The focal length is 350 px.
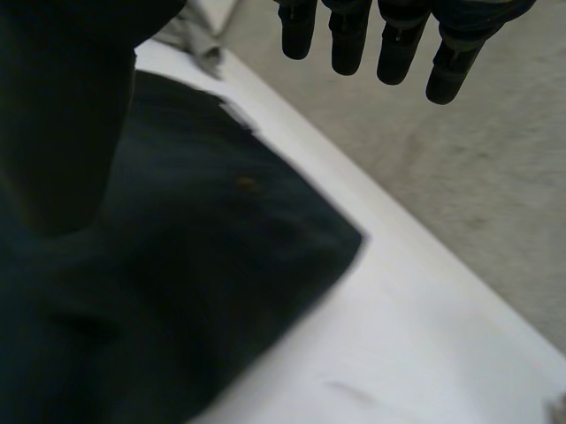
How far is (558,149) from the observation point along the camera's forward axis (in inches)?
21.98

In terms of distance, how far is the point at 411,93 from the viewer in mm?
680

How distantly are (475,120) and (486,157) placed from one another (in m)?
0.070

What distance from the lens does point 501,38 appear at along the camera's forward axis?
59.0 cm

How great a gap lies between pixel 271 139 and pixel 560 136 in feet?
1.522

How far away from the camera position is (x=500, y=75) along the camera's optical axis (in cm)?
59.4

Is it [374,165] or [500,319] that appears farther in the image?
[374,165]

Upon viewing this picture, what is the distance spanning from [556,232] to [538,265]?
0.062 meters

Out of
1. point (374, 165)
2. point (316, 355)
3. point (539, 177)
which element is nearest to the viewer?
point (316, 355)

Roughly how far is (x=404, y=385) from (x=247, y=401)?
0.479 ft

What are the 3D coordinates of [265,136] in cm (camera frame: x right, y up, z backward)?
(-2.2, 11.1, -53.4)

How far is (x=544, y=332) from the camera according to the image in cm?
58.6

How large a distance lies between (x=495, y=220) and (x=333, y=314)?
47.7 centimetres

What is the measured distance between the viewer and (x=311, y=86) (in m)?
0.803

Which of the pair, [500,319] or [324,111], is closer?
[500,319]

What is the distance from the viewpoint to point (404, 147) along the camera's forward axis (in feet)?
2.280

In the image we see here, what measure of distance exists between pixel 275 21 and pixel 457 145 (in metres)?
0.523

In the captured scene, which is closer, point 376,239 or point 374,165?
point 376,239

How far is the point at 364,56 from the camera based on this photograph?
723mm

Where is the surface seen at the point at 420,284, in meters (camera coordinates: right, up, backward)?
(0.178, -0.096, -0.440)

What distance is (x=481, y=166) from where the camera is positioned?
622 mm

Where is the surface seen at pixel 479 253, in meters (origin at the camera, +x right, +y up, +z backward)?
(0.365, -0.082, -0.633)

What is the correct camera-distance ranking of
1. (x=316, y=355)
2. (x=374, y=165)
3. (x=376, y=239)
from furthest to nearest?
(x=374, y=165)
(x=376, y=239)
(x=316, y=355)
